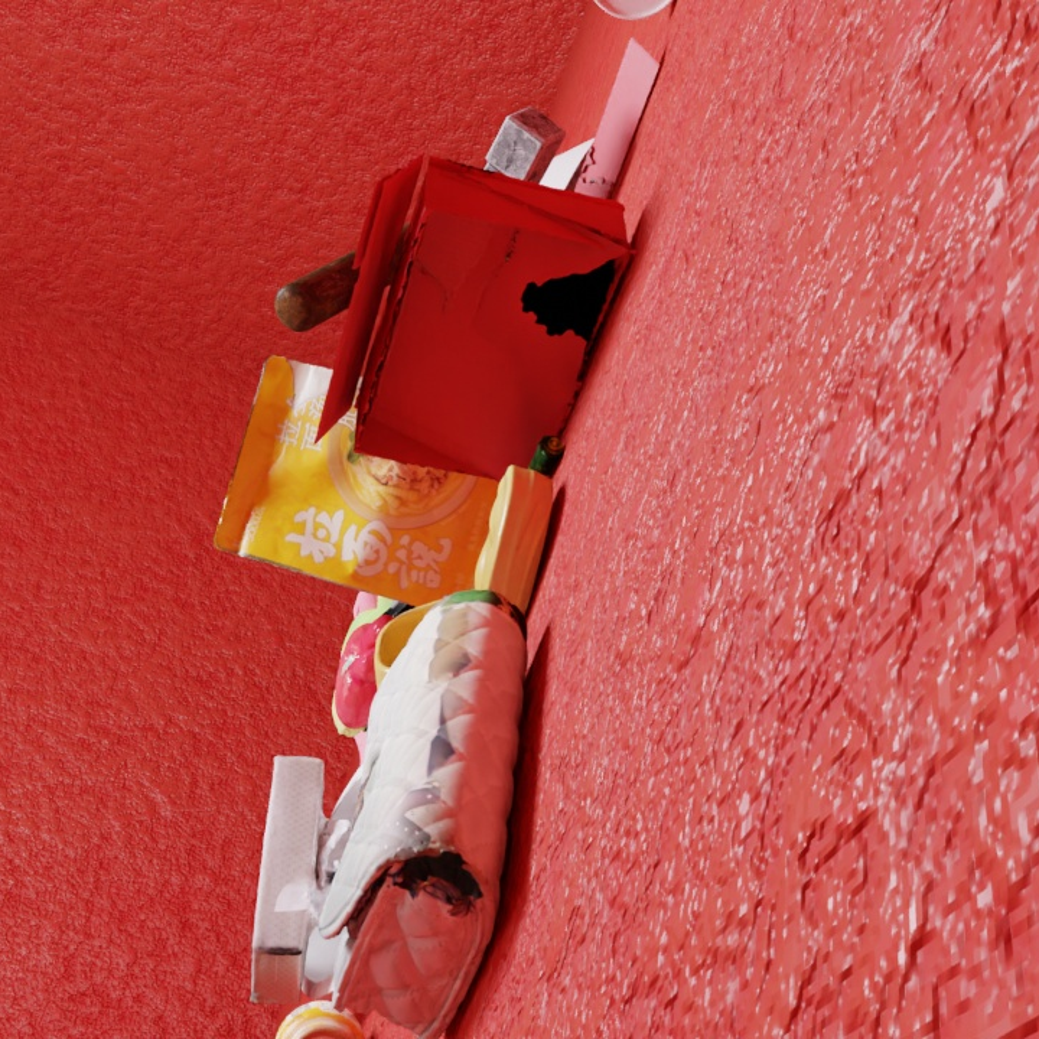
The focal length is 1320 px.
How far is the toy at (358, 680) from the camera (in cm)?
108.6
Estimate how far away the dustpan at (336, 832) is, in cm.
105.2
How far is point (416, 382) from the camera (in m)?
0.70
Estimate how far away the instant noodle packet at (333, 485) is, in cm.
104.7
